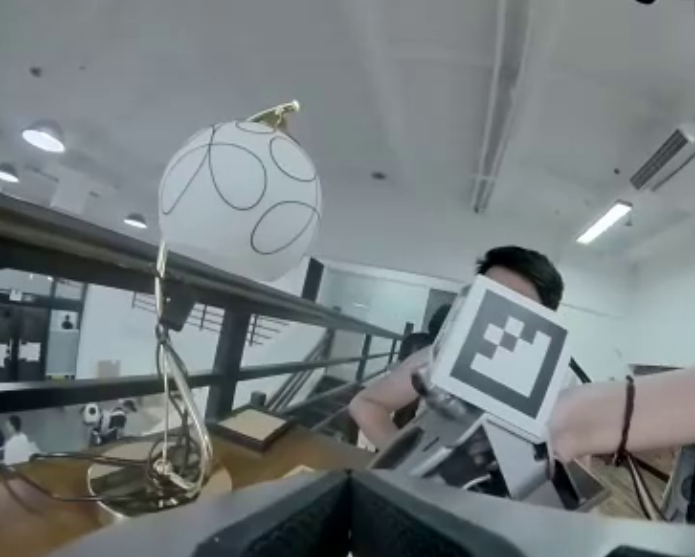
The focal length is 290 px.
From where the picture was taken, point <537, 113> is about 7.9 ft away.
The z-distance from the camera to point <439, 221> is 15.1 ft.
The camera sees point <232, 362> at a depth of 2.0 ft.
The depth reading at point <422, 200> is 15.4 ft.
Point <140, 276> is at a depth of 1.2 ft.
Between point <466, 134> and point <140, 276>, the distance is 11.7 ft.
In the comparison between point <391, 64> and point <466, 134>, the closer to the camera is point <391, 64>.
